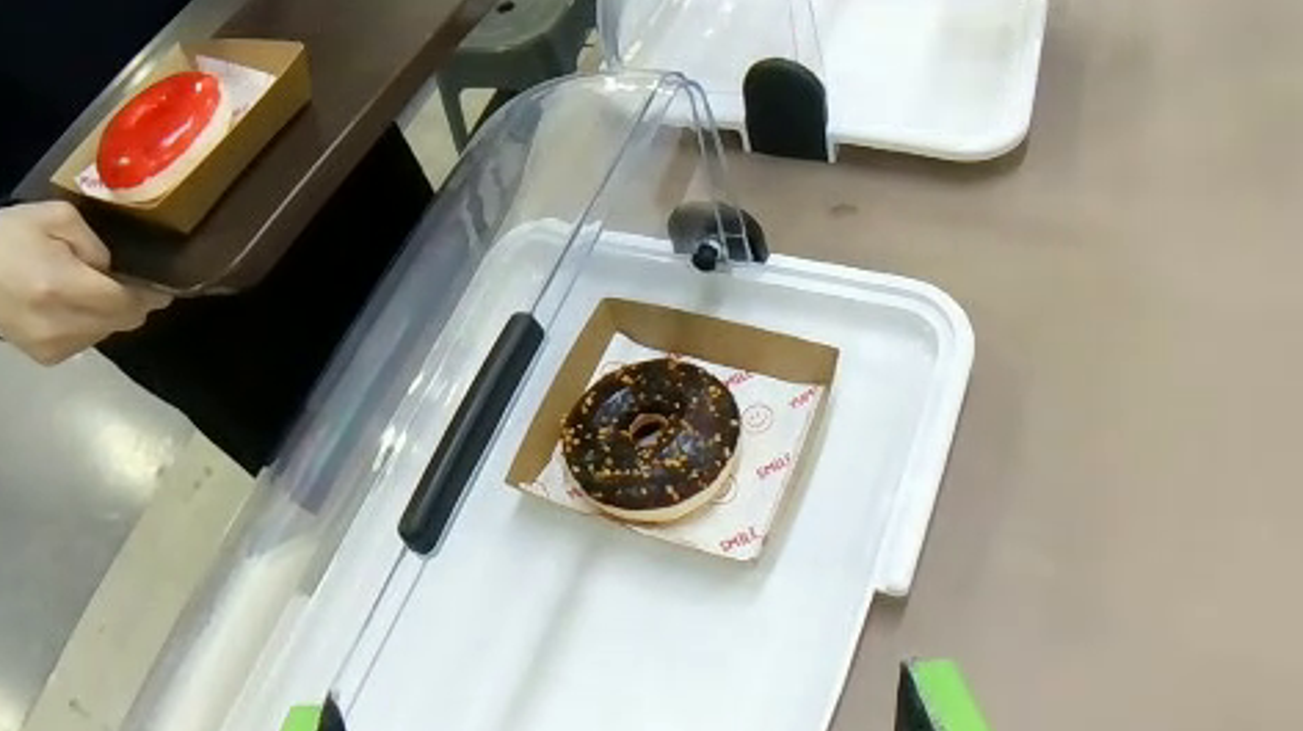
1. From this photo, how wide is the chocolate donut @ 650,439, in cm?
9.2cm
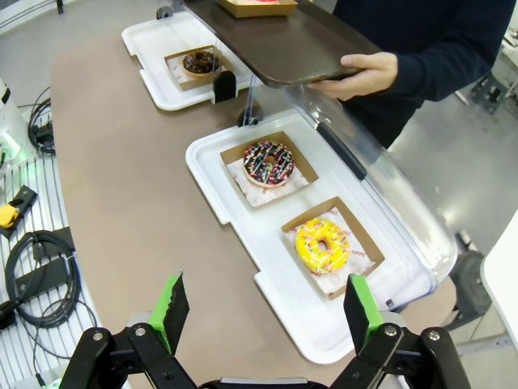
2. From this photo, how wide is the sprinkled donut @ 269,165, in cm?
9.2cm
